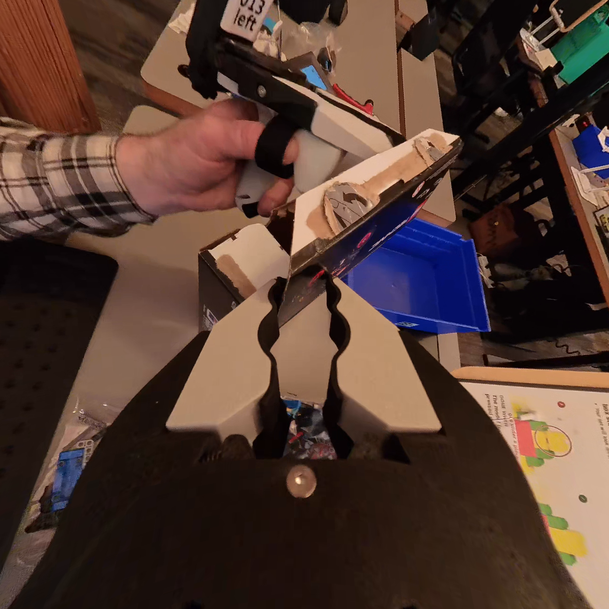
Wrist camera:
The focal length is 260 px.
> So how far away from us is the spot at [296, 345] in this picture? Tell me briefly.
Depth: 445 millimeters.
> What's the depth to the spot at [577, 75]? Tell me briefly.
It's 1913 millimeters away.
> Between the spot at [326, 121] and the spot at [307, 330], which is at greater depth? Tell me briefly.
the spot at [307, 330]
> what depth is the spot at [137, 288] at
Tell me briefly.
I'd say 375 millimeters.
